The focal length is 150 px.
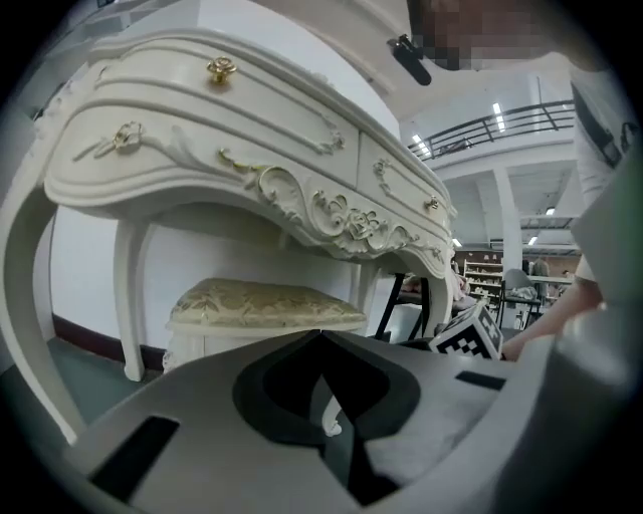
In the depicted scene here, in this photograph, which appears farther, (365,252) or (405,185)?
(405,185)

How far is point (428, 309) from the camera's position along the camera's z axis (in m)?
0.46

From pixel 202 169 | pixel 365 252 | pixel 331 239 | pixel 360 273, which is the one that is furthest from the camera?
pixel 360 273

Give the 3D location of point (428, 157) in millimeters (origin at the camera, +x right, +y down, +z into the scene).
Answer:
(2204, -2103, 2429)

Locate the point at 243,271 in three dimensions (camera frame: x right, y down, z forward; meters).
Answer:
(-0.256, 0.044, 0.462)

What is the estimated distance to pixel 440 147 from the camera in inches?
86.86

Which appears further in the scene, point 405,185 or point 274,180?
point 405,185

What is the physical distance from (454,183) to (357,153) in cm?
318.9

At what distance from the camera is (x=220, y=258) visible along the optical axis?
0.42 meters

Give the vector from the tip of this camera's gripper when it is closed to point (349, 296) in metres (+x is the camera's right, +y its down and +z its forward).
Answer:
(0.131, 0.146, 0.655)

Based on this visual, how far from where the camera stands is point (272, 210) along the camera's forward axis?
0.14 meters

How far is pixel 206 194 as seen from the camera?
0.11 meters

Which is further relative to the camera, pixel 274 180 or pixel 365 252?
pixel 365 252

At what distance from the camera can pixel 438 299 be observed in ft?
1.36

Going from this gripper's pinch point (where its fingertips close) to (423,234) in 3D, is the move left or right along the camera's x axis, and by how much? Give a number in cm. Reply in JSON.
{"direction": "right", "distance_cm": 19.7}

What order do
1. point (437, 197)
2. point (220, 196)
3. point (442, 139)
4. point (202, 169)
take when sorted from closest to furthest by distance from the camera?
point (202, 169)
point (220, 196)
point (437, 197)
point (442, 139)

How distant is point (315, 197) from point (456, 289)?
63.2 centimetres

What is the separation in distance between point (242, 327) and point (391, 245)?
0.816ft

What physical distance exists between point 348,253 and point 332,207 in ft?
0.20

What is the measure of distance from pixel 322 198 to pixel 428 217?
259 mm

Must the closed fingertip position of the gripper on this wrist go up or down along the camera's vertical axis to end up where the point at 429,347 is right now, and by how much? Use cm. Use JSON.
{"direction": "down", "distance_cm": 5.9}

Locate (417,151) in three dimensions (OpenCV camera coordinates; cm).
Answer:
(211.0, -238.0, 263.1)

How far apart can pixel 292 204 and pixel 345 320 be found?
228mm

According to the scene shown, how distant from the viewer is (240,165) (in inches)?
4.31

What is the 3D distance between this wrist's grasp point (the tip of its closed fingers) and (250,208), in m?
0.13

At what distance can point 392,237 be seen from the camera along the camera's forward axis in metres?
0.23

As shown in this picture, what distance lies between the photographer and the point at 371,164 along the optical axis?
20.8 centimetres
